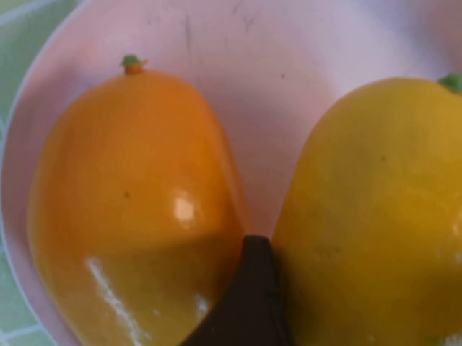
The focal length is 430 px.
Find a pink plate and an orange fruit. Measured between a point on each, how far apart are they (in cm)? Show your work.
Pink plate: pixel (274, 72), depth ≈ 15.3 cm
Orange fruit: pixel (138, 202), depth ≈ 10.4 cm
Offset across the image ≈ 5.7 cm
Depth offset = 15.3 − 10.4 = 4.9 cm
Total distance = √(offset across the image² + depth offset²) = √(5.7² + 4.9²) = 7.5 cm
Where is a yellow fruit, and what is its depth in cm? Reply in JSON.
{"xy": [375, 181], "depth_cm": 8.7}
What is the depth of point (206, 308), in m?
0.113
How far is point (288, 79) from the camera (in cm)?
15.3
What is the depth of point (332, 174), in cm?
9.4
